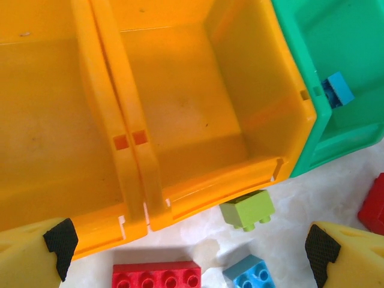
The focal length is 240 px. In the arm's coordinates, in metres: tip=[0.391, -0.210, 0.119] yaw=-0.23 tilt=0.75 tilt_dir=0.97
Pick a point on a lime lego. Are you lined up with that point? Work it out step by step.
Lime lego: pixel (247, 208)
Spot straight below the gripper: (159, 220)
Error right in the picture ≈ 0.071 m
Error up in the picture ≈ 0.007 m
Picture right, in the arm's axes = (cos(yaw), sin(yaw)) = (cos(-0.23), sin(-0.23)) = (0.974, -0.228)
Picture up, in the arm's axes = (-sin(yaw), cos(yaw)) = (0.228, 0.974)
Move = error right · picture right + error up · picture up = 0.071 · (0.974, -0.228) + 0.007 · (0.228, 0.974) = (0.071, -0.009) m
Target = tip + move = (0.391, -0.210) + (0.071, -0.009) = (0.462, -0.219) m
Distance to move = √(0.071² + (-0.009)²) = 0.072 m
Lined up (within 0.02 m)? 0.072 ≥ 0.02, so no
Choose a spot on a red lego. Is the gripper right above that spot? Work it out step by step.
Red lego: pixel (157, 275)
Spot straight below the gripper: (159, 220)
Error right in the picture ≈ 0.005 m
Error up in the picture ≈ -0.039 m
Picture right, in the arm's axes = (cos(yaw), sin(yaw)) = (cos(-0.23), sin(-0.23)) = (0.974, -0.228)
Picture up, in the arm's axes = (-sin(yaw), cos(yaw)) = (0.228, 0.974)
Move = error right · picture right + error up · picture up = 0.005 · (0.974, -0.228) + (-0.039) · (0.228, 0.974) = (-0.004, -0.039) m
Target = tip + move = (0.391, -0.210) + (-0.004, -0.039) = (0.387, -0.249) m
Distance to move = √((-0.004)² + (-0.039)²) = 0.039 m
Lined up (within 0.02 m)? 0.039 ≥ 0.02, so no
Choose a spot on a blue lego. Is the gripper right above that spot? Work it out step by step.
Blue lego: pixel (251, 273)
Spot straight below the gripper: (159, 220)
Error right in the picture ≈ 0.080 m
Error up in the picture ≈ -0.043 m
Picture right, in the arm's axes = (cos(yaw), sin(yaw)) = (cos(-0.23), sin(-0.23)) = (0.974, -0.228)
Picture up, in the arm's axes = (-sin(yaw), cos(yaw)) = (0.228, 0.974)
Move = error right · picture right + error up · picture up = 0.080 · (0.974, -0.228) + (-0.043) · (0.228, 0.974) = (0.068, -0.060) m
Target = tip + move = (0.391, -0.210) + (0.068, -0.060) = (0.459, -0.270) m
Distance to move = √(0.068² + (-0.060)²) = 0.091 m
Lined up (within 0.02 m)? 0.091 ≥ 0.02, so no
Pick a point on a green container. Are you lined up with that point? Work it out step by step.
Green container: pixel (353, 45)
Spot straight below the gripper: (159, 220)
Error right in the picture ≈ 0.183 m
Error up in the picture ≈ 0.161 m
Picture right, in the arm's axes = (cos(yaw), sin(yaw)) = (cos(-0.23), sin(-0.23)) = (0.974, -0.228)
Picture up, in the arm's axes = (-sin(yaw), cos(yaw)) = (0.228, 0.974)
Move = error right · picture right + error up · picture up = 0.183 · (0.974, -0.228) + 0.161 · (0.228, 0.974) = (0.215, 0.115) m
Target = tip + move = (0.391, -0.210) + (0.215, 0.115) = (0.606, -0.095) m
Distance to move = √(0.215² + 0.115²) = 0.244 m
Lined up (within 0.02 m)? 0.244 ≥ 0.02, so no
